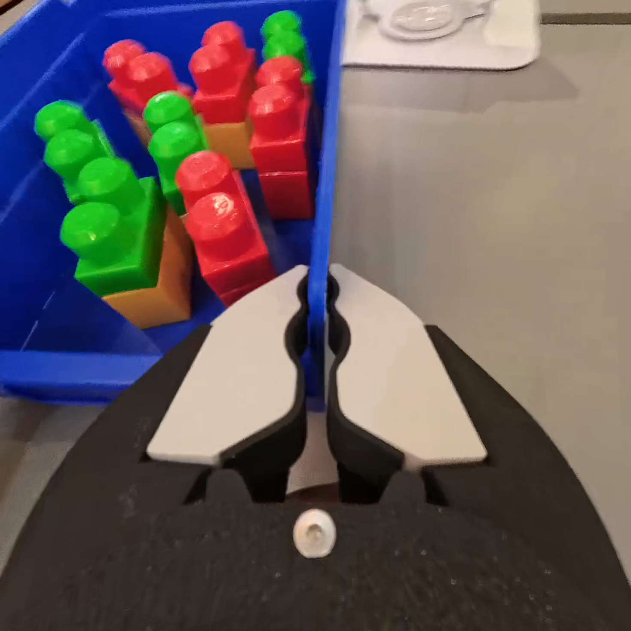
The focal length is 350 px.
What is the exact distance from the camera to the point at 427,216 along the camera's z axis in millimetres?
233

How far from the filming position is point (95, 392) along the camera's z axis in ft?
0.495

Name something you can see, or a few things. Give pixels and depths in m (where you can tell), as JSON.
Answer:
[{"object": "grey table", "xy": [532, 238], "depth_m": 0.215}, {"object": "clear stand", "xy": [442, 29]}, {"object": "green blocks", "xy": [112, 238], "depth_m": 0.154}]

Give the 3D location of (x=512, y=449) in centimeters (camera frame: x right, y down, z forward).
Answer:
(3.7, 2.5, 6.6)

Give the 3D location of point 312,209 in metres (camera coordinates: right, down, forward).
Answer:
(-0.002, -0.073, 0.230)

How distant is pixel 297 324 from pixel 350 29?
1.376 feet

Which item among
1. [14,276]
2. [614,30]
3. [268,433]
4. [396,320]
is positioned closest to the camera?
[268,433]

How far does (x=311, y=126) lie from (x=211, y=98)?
7.0 cm

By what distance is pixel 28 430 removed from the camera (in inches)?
7.66

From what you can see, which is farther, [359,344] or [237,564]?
[359,344]

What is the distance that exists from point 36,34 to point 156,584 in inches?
12.38

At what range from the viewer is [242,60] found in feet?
0.744

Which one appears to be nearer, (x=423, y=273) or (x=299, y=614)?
(x=299, y=614)

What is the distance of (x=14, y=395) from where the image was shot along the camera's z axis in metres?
0.157

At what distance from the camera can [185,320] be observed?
0.206m

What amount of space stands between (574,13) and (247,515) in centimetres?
52.6

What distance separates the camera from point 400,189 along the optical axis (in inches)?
9.79

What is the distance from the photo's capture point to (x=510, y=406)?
73 mm
